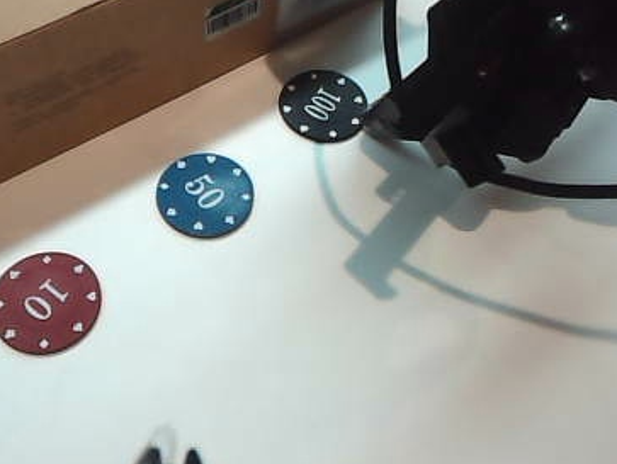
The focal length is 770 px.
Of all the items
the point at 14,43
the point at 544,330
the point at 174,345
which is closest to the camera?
the point at 14,43

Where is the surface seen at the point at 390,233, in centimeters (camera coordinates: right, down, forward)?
(3.1, 0.0, 30.3)

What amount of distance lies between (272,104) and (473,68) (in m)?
0.104

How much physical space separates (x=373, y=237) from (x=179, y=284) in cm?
7.7

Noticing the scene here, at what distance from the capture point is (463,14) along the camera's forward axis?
24.8cm

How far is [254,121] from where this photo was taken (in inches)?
12.73

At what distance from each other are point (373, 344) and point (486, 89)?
96 millimetres

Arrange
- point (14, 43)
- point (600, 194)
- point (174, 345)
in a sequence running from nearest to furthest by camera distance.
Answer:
point (14, 43) < point (174, 345) < point (600, 194)

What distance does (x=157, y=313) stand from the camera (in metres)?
0.274

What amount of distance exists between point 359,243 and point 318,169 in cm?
3.7

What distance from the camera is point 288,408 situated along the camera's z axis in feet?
0.864

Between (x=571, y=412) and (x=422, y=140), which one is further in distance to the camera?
(x=422, y=140)

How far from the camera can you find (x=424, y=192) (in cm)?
31.5

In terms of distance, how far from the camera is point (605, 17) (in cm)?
22.7

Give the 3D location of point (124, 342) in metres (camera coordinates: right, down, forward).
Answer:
(-0.064, 0.038, 0.267)

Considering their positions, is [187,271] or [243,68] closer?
[187,271]

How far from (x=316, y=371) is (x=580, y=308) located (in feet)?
0.334

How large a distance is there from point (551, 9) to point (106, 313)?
17.7cm

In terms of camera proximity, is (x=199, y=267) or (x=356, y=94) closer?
(x=199, y=267)

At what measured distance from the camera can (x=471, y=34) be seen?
24.8 centimetres

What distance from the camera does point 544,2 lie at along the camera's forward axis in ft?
0.759

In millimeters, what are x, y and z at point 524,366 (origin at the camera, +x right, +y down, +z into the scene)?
(75, 46, 282)

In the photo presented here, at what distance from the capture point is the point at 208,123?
1.050ft
